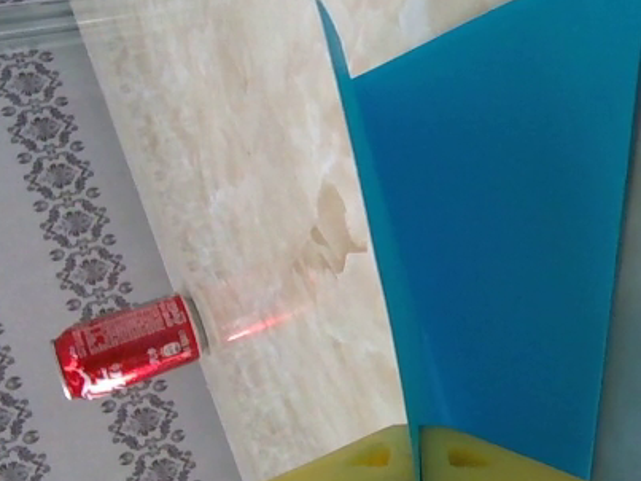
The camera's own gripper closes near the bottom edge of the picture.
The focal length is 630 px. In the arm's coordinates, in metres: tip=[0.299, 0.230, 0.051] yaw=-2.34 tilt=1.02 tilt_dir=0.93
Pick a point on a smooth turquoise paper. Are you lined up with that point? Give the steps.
Smooth turquoise paper: pixel (492, 134)
Spot straight below the gripper: (607, 356)
Error right in the picture ≈ -0.032 m
Error up in the picture ≈ 0.032 m
Picture right, in the arm's axes = (cos(yaw), sin(yaw)) = (cos(-2.34), sin(-2.34)) = (-0.696, -0.718)
Picture up, in the arm's axes = (-sin(yaw), cos(yaw)) = (0.718, -0.696)
Move = error right * picture right + error up * picture up = -0.032 * (-0.696, -0.718) + 0.032 * (0.718, -0.696) = (0.045, 0.001) m
Target = tip + move = (0.299, 0.230) + (0.045, 0.001) = (0.344, 0.231) m
Length of the move = sqrt(0.045^2 + 0.001^2) = 0.045 m
Lined up (within 0.02 m)? 0.045 >= 0.02, so no
